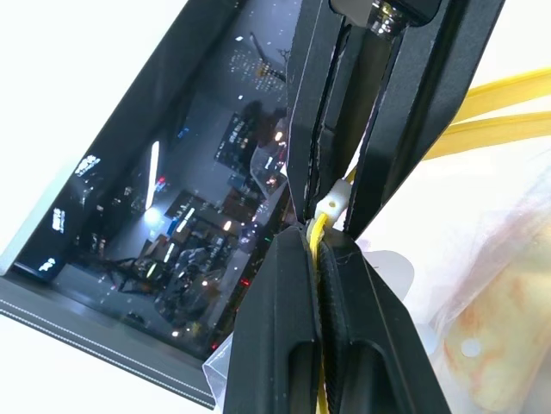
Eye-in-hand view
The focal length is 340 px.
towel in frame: N
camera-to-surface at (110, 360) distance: 0.616 metres
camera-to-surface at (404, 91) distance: 0.068 metres
